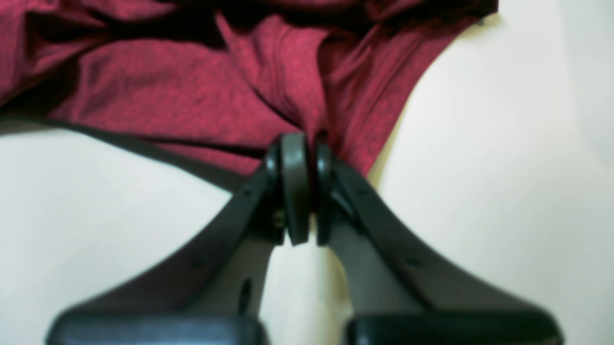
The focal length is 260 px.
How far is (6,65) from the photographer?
118mm

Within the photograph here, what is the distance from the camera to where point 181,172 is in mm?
138

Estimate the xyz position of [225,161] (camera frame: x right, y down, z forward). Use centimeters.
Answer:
(-4.2, -0.6, 13.5)

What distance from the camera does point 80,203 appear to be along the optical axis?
133mm

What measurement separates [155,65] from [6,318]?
0.143 m

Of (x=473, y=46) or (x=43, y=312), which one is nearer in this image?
(x=43, y=312)

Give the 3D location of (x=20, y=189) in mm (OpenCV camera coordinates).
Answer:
(-144, 9, 130)

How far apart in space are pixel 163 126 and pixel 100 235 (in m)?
0.064

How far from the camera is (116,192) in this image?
13.6 centimetres

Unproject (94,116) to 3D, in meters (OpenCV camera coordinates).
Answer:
(-0.107, -0.028, 0.131)

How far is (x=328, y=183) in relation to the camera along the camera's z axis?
0.306 feet

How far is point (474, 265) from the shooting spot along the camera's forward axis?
0.160m

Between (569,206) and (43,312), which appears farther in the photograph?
(569,206)

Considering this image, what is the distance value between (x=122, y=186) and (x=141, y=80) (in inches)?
2.20

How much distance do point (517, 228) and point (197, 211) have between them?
0.195 m

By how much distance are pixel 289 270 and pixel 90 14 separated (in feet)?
0.539

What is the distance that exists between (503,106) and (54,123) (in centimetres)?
26.3

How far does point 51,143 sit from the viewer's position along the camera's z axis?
13.3cm

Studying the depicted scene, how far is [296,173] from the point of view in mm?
89

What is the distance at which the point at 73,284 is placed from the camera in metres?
0.129
